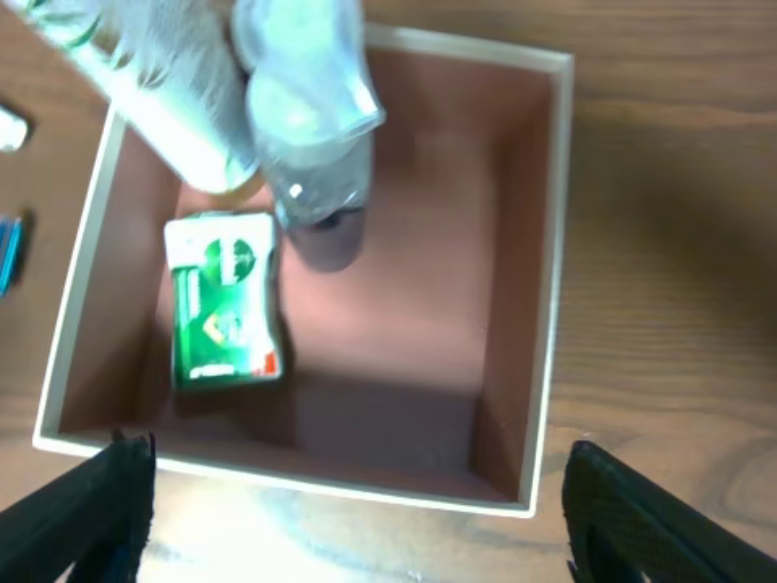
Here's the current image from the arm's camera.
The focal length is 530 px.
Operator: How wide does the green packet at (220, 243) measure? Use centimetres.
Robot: Something like 4.9 cm.
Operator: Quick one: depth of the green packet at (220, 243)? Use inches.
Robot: The green packet at (220, 243) sits about 10.6 in away.
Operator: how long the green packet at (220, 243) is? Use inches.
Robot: 3.5 in end to end.
